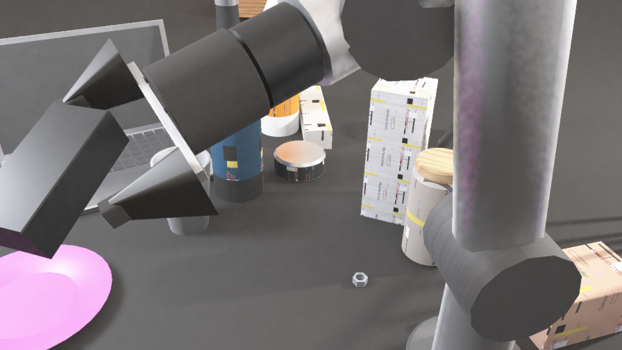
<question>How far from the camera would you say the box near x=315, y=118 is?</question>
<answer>about 93.3 cm</answer>
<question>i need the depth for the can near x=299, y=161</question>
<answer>about 80.8 cm</answer>
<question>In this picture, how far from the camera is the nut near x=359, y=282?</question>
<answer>about 62.0 cm</answer>
